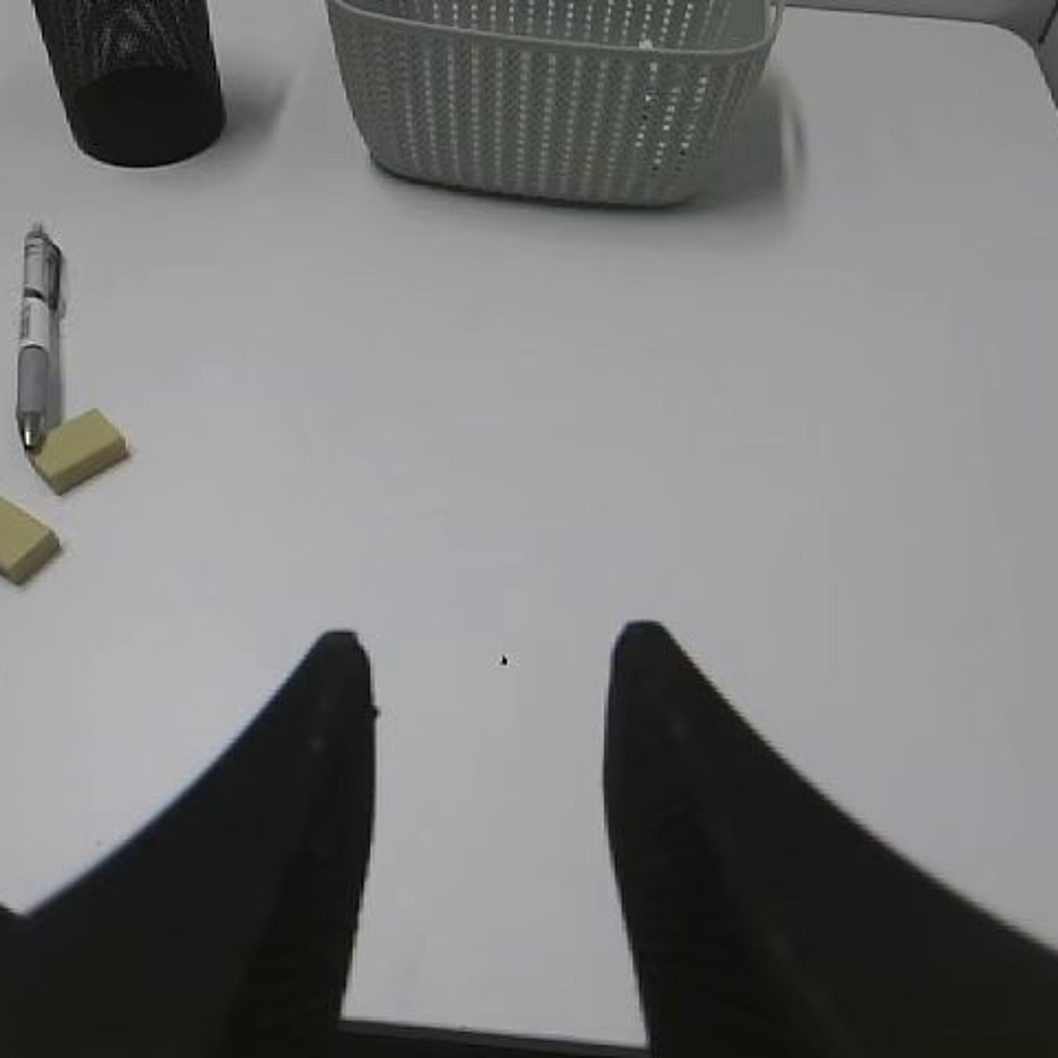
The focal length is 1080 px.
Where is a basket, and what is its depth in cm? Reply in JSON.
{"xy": [578, 100], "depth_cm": 46.6}
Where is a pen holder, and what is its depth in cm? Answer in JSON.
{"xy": [133, 60], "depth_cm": 48.8}
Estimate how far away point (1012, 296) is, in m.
0.491
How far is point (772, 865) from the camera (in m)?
0.075
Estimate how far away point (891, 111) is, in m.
0.581
